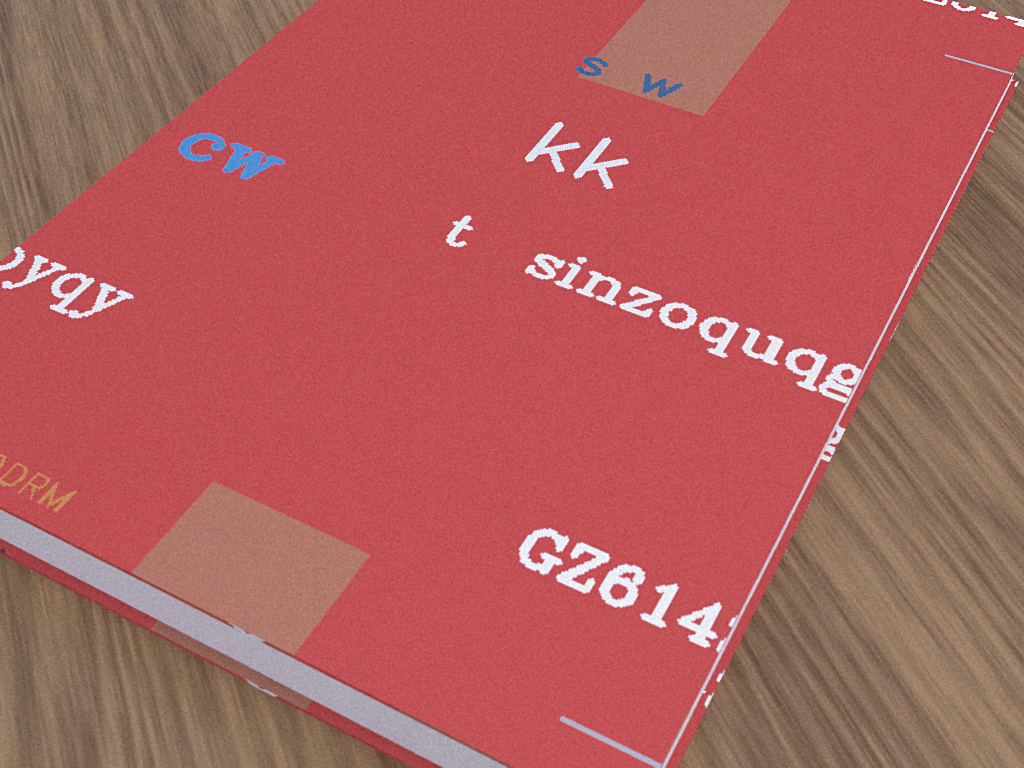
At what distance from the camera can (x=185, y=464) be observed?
21.7cm

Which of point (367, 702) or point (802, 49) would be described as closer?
point (367, 702)

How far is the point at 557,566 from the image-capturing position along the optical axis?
0.20 meters

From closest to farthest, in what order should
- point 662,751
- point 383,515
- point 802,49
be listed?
point 662,751
point 383,515
point 802,49

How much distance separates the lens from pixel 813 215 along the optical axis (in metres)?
0.26

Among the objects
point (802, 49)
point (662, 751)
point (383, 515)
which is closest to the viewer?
point (662, 751)

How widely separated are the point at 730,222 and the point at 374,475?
0.298 ft

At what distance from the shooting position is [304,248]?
0.833 feet

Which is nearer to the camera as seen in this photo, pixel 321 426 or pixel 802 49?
pixel 321 426

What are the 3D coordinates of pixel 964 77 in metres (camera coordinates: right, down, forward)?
(0.100, -0.067, 0.294)

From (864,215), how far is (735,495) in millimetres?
77

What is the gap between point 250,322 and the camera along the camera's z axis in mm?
240

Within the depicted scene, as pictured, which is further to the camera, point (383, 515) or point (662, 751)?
point (383, 515)

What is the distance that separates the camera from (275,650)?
0.20 metres

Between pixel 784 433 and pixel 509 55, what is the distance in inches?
4.76

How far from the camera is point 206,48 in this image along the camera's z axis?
33.0 centimetres

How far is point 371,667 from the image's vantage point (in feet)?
0.63

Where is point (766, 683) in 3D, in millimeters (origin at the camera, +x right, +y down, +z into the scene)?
(40, 47, 209)

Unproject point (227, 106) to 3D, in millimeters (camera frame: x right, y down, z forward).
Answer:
(-61, -59, 285)

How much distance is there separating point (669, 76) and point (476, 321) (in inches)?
3.45

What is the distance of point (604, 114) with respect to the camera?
28.4 cm

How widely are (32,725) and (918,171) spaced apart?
19.4 centimetres

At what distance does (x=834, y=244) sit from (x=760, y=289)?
2.0 cm
